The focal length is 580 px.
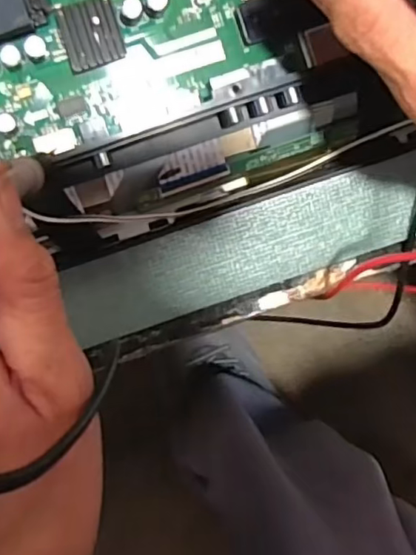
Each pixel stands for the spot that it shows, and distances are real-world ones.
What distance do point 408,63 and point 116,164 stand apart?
0.129 metres

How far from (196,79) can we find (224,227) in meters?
0.089

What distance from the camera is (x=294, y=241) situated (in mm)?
324

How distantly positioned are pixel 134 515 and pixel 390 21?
0.590m

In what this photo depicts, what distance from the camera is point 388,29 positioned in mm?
177

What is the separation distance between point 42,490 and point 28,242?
0.215ft

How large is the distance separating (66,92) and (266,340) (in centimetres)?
43.9

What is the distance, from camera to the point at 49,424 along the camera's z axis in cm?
16.2

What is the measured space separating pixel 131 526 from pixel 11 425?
54.7 centimetres

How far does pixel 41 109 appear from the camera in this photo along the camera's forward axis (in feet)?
0.789

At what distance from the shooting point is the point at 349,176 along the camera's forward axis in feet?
1.043

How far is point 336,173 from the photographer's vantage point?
311 mm

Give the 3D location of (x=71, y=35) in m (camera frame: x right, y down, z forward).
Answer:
(-0.058, -0.104, 0.230)

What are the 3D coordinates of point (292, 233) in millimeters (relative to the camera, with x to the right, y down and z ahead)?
(44, -27, 322)

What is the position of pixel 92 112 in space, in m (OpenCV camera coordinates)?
(-0.052, -0.074, 0.244)

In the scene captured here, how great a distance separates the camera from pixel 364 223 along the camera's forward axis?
1.079 ft

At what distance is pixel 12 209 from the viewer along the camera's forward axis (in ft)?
0.520

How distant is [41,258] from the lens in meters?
0.166
